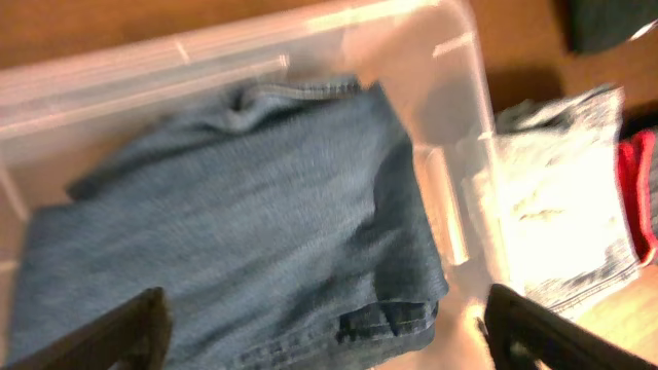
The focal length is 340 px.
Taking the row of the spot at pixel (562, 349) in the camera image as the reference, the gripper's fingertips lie above it.
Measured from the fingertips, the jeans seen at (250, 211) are 13.8 centimetres away.
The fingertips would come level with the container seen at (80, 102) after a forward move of 12.3 centimetres.
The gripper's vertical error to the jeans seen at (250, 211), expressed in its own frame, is 4.0 centimetres down.
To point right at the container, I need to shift 14.4 centimetres to the left and 3.1 centimetres up.
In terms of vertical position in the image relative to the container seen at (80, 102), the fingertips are further down.
